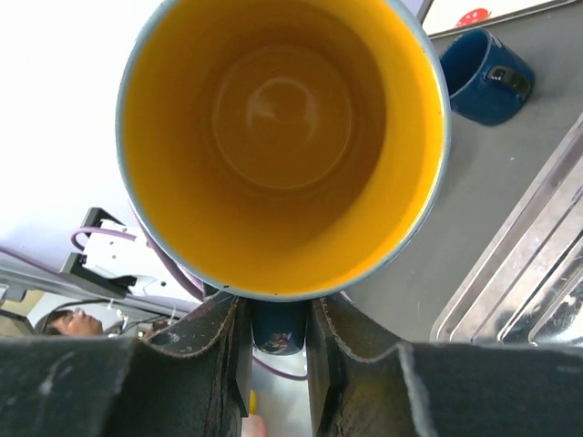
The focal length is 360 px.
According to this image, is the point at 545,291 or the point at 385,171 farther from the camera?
the point at 545,291

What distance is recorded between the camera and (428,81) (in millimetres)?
84

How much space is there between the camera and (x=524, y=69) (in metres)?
0.40

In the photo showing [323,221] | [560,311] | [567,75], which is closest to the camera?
[323,221]

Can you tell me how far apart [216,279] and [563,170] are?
1.263 feet

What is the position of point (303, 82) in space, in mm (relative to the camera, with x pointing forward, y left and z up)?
(136, -5, 53)

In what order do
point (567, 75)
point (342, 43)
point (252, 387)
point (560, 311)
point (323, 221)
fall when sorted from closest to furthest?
1. point (342, 43)
2. point (323, 221)
3. point (560, 311)
4. point (567, 75)
5. point (252, 387)

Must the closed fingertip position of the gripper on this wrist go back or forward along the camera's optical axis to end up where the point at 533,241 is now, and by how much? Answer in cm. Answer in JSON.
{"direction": "forward", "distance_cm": 20.2}

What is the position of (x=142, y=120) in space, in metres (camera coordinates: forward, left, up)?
(0.093, 0.039, 0.026)

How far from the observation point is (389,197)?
10.6cm

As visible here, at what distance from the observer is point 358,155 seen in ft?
0.45

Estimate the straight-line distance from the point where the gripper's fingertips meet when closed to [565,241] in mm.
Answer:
310

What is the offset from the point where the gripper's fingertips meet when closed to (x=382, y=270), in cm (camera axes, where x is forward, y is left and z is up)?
(40.7, -14.5, -5.7)

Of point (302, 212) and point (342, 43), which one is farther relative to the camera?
point (302, 212)

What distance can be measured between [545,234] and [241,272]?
13.98 inches

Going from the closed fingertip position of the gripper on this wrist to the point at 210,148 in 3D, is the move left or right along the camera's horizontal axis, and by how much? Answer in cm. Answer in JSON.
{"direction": "left", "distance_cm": 2.7}

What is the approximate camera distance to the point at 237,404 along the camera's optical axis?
0.09m

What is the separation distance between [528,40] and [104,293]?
657 mm

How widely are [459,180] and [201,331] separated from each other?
468 millimetres

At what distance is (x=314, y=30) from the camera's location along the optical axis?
111 mm

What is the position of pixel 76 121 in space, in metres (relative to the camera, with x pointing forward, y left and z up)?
(0.662, 0.402, 0.188)

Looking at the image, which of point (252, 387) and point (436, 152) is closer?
point (436, 152)

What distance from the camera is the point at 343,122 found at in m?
0.14

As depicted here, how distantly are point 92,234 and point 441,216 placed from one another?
45.1 cm

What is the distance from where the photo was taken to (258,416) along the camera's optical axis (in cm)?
72.4

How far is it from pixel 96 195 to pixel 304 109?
71.9 centimetres

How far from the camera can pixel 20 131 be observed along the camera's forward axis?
0.65m
